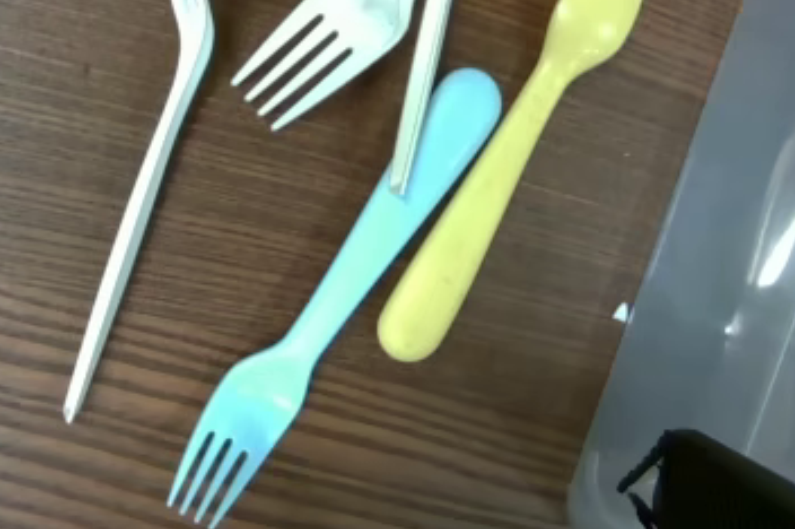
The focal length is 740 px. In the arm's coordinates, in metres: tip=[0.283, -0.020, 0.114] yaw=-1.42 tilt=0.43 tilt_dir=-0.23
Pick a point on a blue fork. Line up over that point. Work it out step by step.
Blue fork: at (256, 399)
Where the gripper would land: (235, 294)
Offset right in the image ≈ 0.006 m
Offset up in the image ≈ -0.031 m
Image right, in the arm's axes = (cos(yaw), sin(yaw)) = (cos(-1.42), sin(-1.42)) = (0.150, -0.989)
Image up, in the arm's axes = (-sin(yaw), cos(yaw)) = (0.989, 0.150)
Move = offset right · image right + offset up · image up = 0.006 · (0.150, -0.989) + (-0.031) · (0.989, 0.150) = (-0.030, -0.011) m
Goal = tip + move = (0.283, -0.020) + (-0.030, -0.011) = (0.253, -0.031) m
Distance to move = √((-0.030)² + (-0.011)²) = 0.032 m
Lined up before the move (within 0.02 m)? 0.032 ≥ 0.02, so no
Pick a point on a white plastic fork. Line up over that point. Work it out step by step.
White plastic fork: at (346, 21)
Where the gripper would land: (235, 294)
Offset right in the image ≈ 0.029 m
Offset up in the image ≈ 0.079 m
Image right, in the arm's axes = (cos(yaw), sin(yaw)) = (cos(-1.42), sin(-1.42)) = (0.150, -0.989)
Image up, in the arm's axes = (-sin(yaw), cos(yaw)) = (0.989, 0.150)
Move = offset right · image right + offset up · image up = 0.029 · (0.150, -0.989) + 0.079 · (0.989, 0.150) = (0.082, -0.017) m
Goal = tip + move = (0.283, -0.020) + (0.082, -0.017) = (0.365, -0.037) m
Distance to move = √(0.082² + (-0.017)²) = 0.084 m
Lined up before the move (within 0.02 m)? 0.084 ≥ 0.02, so no
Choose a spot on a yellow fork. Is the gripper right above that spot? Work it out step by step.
Yellow fork: at (597, 7)
Where the gripper would land: (235, 294)
Offset right in the image ≈ 0.110 m
Offset up in the image ≈ 0.087 m
Image right, in the arm's axes = (cos(yaw), sin(yaw)) = (cos(-1.42), sin(-1.42)) = (0.150, -0.989)
Image up, in the arm's axes = (-sin(yaw), cos(yaw)) = (0.989, 0.150)
Move = offset right · image right + offset up · image up = 0.110 · (0.150, -0.989) + 0.087 · (0.989, 0.150) = (0.103, -0.096) m
Goal = tip + move = (0.283, -0.020) + (0.103, -0.096) = (0.386, -0.116) m
Distance to move = √(0.103² + (-0.096)²) = 0.141 m
Lined up (within 0.02 m)? 0.141 ≥ 0.02, so no
